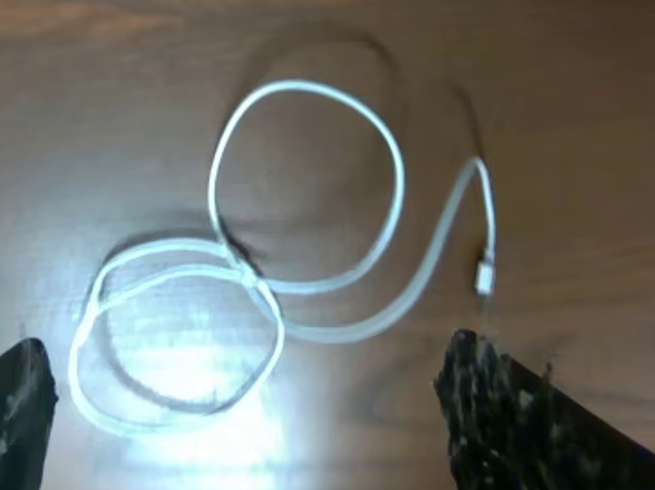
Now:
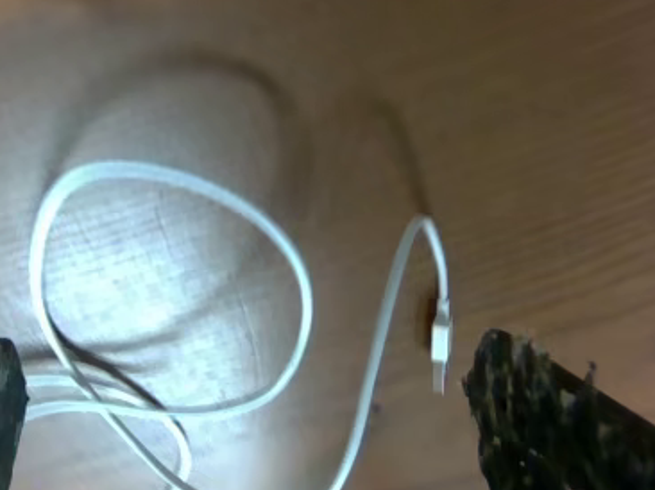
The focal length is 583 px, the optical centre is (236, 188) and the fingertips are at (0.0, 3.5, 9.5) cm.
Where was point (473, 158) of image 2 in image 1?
[521, 141]
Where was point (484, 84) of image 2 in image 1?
[533, 91]
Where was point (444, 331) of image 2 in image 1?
[489, 272]
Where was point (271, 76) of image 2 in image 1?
[392, 57]
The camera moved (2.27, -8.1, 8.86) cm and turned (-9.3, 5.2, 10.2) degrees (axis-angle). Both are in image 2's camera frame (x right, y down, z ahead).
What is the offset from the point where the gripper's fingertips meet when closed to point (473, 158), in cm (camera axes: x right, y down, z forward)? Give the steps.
In image 1: (521, 141)
Lens distortion: small
With the camera's turn undone = (521, 141) rotated by (9.3, -5.2, -10.2) degrees = (445, 2)
Parallax in y = 2 − 158 = -156 px
Pixels from centre = 2 − 188 = -186 px
Depth = (focal length × move down − pixels from centre × move ahead) / parallax = (583 × (-8.1) − (-186) × 8.86) / (-156) = (-4722.3 − (-1647.96)) / (-156) = -3074.34 / (-156) = 19.7 cm
Right of the camera = (x − centre x) × depth / focal length = (473 − 236) × 19.7 / 583 = 8.0 cm
Down from the camera = (y − centre y) × depth / focal length = (158 − 188) × 19.7 / 583 = -1.0 cm
From the fingertips = (right, down, depth) − fingertips = (8.0, -1.0, 19.7) − (0.0, 3.5, 9.5) = (8.0, -4.5, 10.2) cm
Would closing now pinch that exact spot? no
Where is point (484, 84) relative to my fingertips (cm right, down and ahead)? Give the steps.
In image 1: (533, 91)
Lens distortion: small
With the camera's turn undone = (533, 91) rotated by (9.3, -5.2, -10.2) degrees = (452, -51)
Parallax in y = -51 − 84 = -135 px
Pixels from centre = -51 − 188 = -239 px
Depth = (focal length × move down − pixels from centre × move ahead) / parallax = (583 × (-8.1) − (-239) × 8.86) / (-135) = (-4722.3 − (-2117.54)) / (-135) = -2604.76 / (-135) = 19.3 cm
Right of the camera = (x − centre x) × depth / focal length = (484 − 236) × 19.3 / 583 = 8.2 cm
Down from the camera = (y − centre y) × depth / focal length = (84 − 188) × 19.3 / 583 = -3.4 cm
From the fingertips = (right, down, depth) − fingertips = (8.2, -3.4, 19.3) − (0.0, 3.5, 9.5) = (8.2, -6.9, 9.8) cm
Would closing now pinch that exact spot? no
